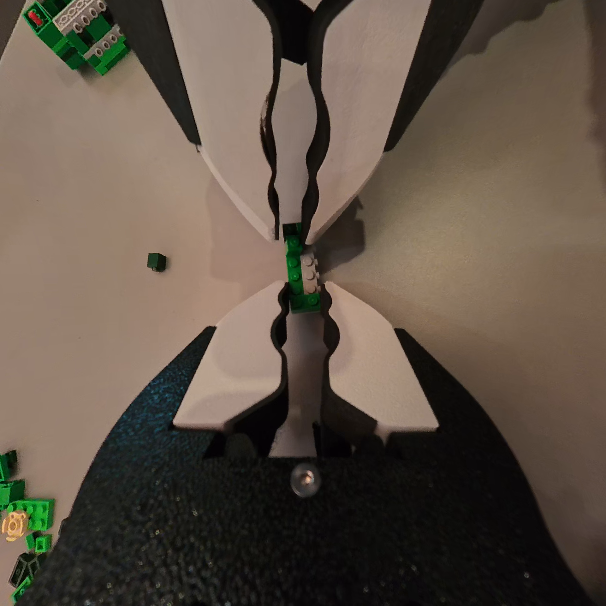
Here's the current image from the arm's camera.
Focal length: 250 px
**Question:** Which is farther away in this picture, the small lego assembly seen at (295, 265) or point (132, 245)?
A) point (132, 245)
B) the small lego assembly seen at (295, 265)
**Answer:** A

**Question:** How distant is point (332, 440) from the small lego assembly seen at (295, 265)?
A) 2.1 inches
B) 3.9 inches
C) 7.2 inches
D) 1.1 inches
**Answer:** B

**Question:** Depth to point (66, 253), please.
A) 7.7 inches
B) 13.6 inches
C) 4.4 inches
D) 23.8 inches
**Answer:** A

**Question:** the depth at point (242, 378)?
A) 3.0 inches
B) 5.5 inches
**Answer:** A

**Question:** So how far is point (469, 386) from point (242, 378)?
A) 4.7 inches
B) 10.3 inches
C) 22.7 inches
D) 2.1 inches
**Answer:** A

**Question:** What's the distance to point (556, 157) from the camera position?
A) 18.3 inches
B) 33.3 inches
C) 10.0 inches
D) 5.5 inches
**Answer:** D

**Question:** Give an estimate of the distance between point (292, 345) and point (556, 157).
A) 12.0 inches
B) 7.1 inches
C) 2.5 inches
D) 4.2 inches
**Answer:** B

